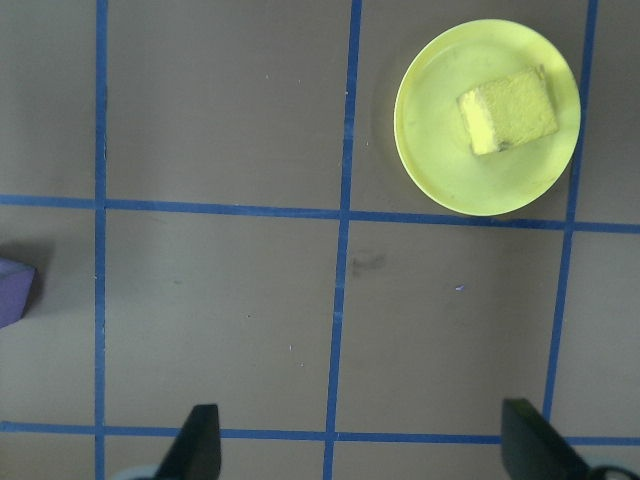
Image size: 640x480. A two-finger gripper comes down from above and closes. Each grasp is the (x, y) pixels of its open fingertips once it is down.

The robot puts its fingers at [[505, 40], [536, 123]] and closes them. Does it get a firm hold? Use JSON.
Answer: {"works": false, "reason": "finger_hits_object"}

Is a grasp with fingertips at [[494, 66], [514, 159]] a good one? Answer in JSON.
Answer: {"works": true}

